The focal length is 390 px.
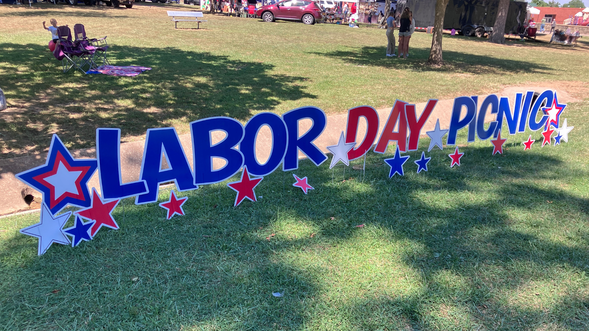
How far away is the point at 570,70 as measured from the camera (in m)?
14.6

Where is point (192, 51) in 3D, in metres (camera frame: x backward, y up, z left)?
(-12.91, 3.77, 3.39)

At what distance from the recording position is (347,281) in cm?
290

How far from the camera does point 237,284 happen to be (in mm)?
2842

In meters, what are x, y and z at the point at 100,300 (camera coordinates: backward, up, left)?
(-2.64, -0.92, 1.32)

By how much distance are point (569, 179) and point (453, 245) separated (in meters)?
2.52

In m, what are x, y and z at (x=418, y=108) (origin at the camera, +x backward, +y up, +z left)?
(-8.17, 1.20, -2.61)

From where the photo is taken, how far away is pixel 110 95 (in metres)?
7.74

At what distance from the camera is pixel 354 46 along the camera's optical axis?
17.5 metres

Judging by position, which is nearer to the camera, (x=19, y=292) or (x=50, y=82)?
(x=19, y=292)

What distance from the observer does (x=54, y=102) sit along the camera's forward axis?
282 inches

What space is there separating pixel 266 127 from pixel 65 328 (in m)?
4.62

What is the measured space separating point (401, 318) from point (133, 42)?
1423 centimetres

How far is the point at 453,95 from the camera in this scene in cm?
970

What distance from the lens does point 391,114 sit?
459 centimetres

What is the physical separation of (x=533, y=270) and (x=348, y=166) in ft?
8.05

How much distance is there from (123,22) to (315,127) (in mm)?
18340

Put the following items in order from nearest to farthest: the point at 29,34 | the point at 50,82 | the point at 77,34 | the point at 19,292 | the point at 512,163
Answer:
the point at 19,292 → the point at 512,163 → the point at 50,82 → the point at 77,34 → the point at 29,34

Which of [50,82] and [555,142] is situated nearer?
[555,142]

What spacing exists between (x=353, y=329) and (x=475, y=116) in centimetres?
379

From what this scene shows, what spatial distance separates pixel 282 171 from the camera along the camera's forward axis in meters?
5.09

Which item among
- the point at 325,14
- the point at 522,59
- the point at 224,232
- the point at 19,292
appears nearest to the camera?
the point at 19,292

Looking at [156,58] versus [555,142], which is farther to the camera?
[156,58]
